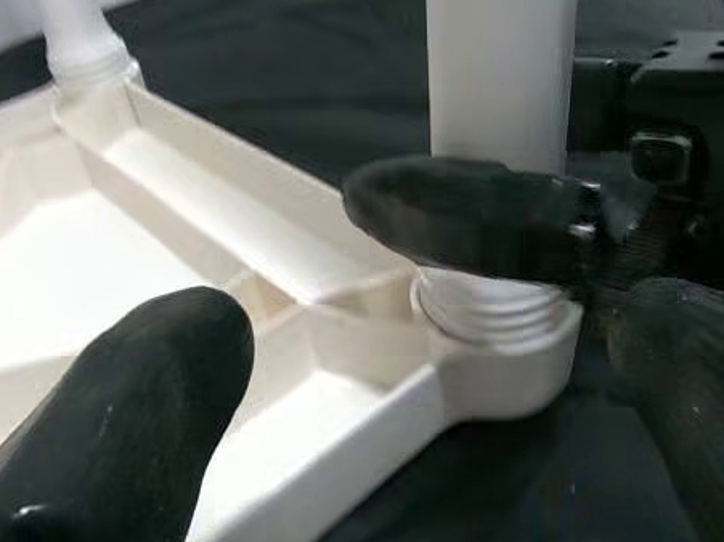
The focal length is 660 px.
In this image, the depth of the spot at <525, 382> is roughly 19 cm.
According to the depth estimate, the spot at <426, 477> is 21 cm from the camera.
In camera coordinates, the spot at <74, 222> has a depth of 34 cm.
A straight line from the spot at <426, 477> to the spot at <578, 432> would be 5 cm long.
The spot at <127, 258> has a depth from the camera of 30 cm.
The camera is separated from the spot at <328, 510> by 18 cm.
